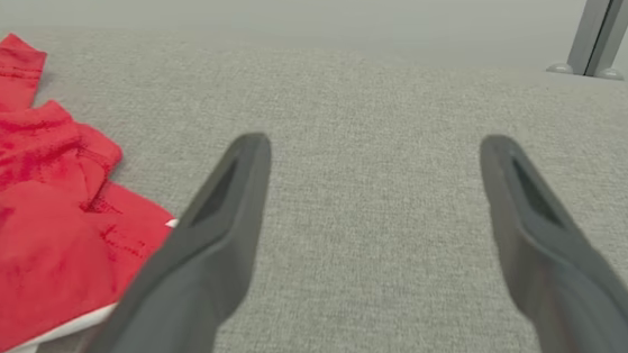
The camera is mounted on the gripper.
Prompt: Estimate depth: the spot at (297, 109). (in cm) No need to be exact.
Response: 35 cm

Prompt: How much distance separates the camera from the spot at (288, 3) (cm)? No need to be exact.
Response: 70 cm

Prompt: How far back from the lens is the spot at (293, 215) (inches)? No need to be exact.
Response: 11 in

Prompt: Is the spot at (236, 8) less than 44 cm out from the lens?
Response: no

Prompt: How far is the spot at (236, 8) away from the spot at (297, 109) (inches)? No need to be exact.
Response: 17 in

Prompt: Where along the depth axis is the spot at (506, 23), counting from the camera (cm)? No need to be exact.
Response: 67 cm

